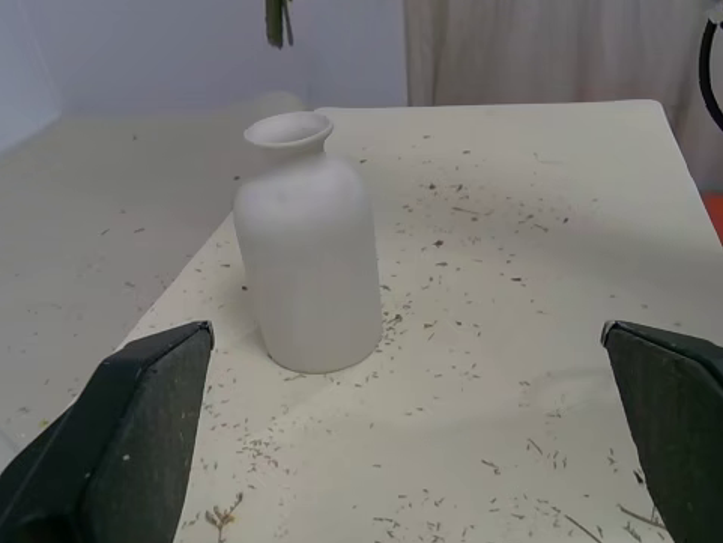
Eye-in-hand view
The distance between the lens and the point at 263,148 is 28 centimetres.
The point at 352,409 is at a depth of 31 centimetres.
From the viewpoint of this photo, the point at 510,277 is 40 centimetres away.
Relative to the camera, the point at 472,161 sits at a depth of 57 centimetres.
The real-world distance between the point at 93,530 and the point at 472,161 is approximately 54 centimetres.
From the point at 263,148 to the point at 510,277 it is 20 centimetres.
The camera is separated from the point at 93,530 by 6 centimetres.
